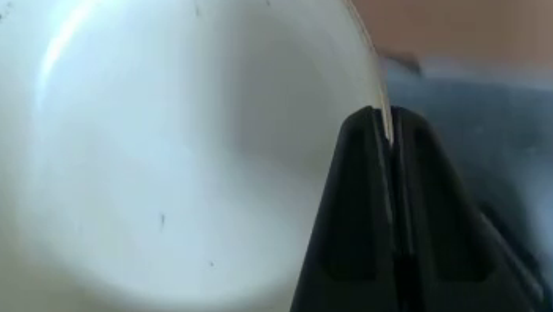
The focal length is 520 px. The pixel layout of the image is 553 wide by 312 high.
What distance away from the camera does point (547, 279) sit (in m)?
0.867

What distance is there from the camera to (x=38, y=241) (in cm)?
21.1

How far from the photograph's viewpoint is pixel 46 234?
212 mm

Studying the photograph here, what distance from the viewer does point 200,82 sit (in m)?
0.185
